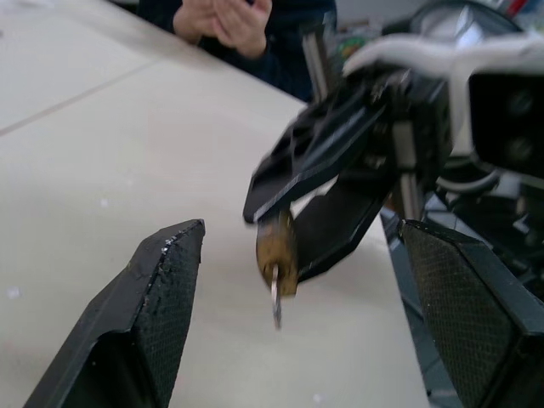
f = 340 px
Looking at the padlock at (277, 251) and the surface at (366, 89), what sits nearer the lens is the padlock at (277, 251).
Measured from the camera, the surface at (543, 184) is 11.3 cm away.
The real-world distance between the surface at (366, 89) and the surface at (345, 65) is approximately 2.4 cm.
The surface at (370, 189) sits 14.4 cm from the camera.
